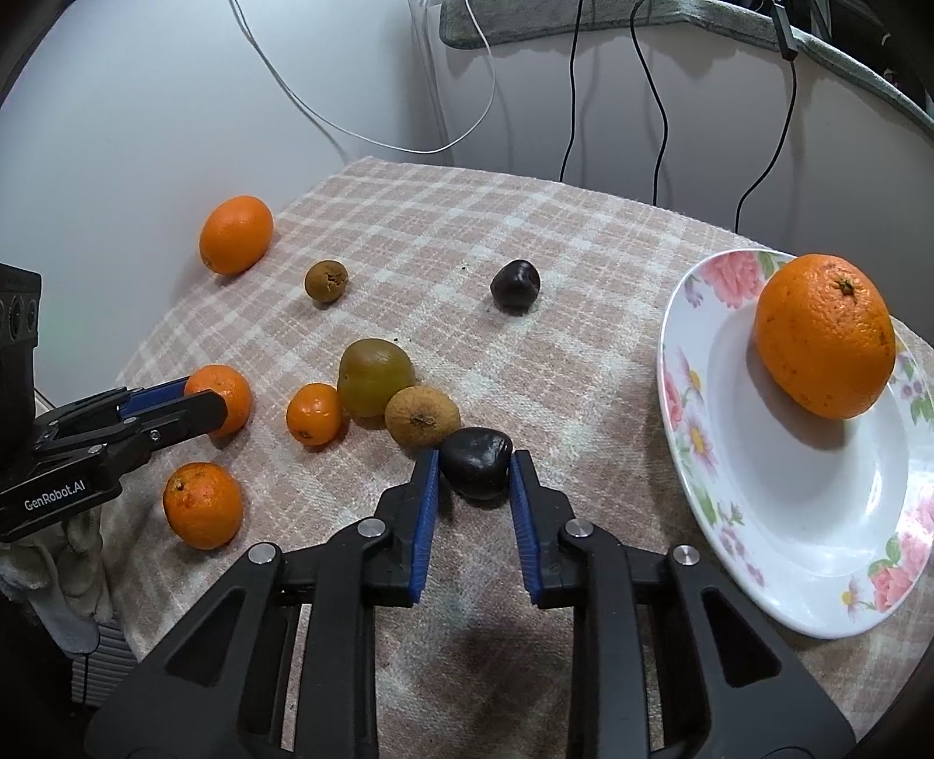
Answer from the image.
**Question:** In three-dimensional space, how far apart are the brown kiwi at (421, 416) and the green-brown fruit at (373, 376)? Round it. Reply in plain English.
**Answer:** Between the brown kiwi and the green-brown fruit at (373, 376), the distance is 0.03m.

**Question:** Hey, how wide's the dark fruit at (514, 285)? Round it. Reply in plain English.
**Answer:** Edge to edge, the dark fruit at (514, 285) spans 0.02m.

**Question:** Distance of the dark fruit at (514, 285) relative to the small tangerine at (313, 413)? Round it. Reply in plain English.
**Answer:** The straight-line distance between the small tangerine and the dark fruit at (514, 285) is 0.11m.

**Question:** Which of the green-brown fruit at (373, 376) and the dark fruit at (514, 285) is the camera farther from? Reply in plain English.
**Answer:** Between the green-brown fruit at (373, 376) and the dark fruit at (514, 285), the greater distance from the camera belongs to the dark fruit.

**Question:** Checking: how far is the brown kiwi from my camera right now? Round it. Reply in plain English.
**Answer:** The range from the camera to the brown kiwi is 0.12m.

